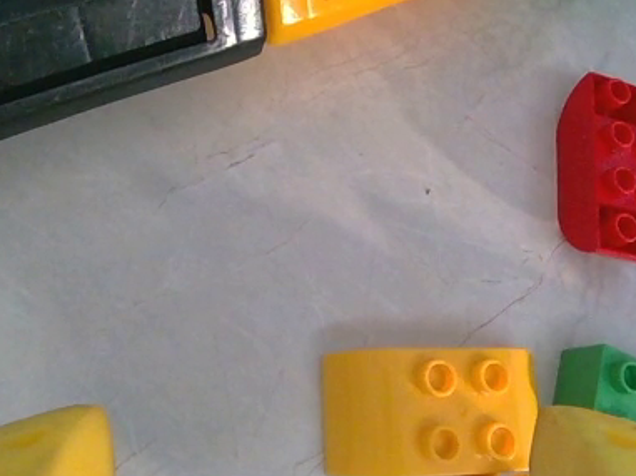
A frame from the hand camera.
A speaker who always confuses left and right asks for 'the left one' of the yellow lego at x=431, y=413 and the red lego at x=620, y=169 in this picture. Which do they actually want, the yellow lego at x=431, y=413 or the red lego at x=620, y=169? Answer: the red lego
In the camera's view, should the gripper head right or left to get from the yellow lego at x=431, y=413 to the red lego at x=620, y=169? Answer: right
